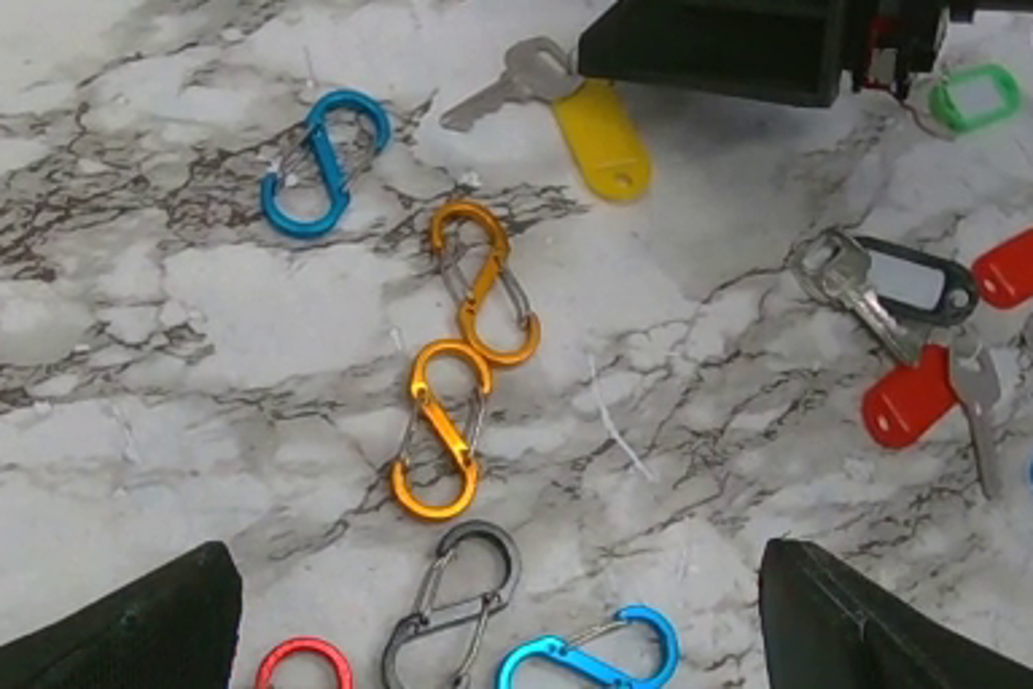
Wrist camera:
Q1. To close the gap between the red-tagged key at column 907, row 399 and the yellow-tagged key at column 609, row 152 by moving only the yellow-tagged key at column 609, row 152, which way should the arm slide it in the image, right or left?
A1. right

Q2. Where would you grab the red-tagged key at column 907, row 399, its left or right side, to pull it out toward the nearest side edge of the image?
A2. right

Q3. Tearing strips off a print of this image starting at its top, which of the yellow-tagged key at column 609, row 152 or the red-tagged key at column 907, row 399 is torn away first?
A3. the yellow-tagged key

